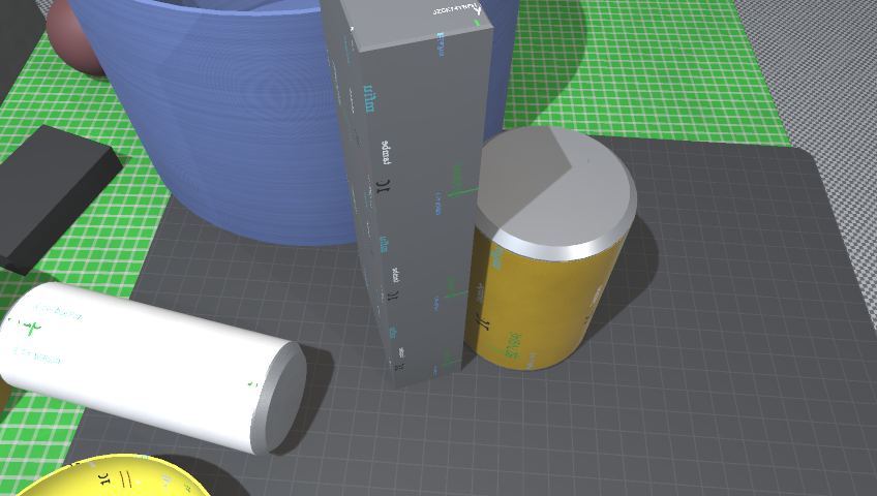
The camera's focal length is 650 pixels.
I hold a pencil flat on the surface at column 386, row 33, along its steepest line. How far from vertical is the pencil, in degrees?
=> 90 deg
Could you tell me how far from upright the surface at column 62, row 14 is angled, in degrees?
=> 56 deg
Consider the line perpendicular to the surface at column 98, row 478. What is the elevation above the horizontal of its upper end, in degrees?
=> 30 deg
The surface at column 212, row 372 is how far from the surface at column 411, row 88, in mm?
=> 170 mm
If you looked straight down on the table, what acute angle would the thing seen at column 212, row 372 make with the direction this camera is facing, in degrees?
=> 76 deg
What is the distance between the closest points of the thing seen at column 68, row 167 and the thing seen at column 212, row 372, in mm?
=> 49 mm
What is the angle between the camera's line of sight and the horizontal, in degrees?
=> 55 deg
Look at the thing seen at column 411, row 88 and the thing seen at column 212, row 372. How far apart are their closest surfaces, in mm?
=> 39 mm
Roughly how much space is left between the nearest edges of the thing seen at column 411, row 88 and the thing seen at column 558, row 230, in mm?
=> 5 mm
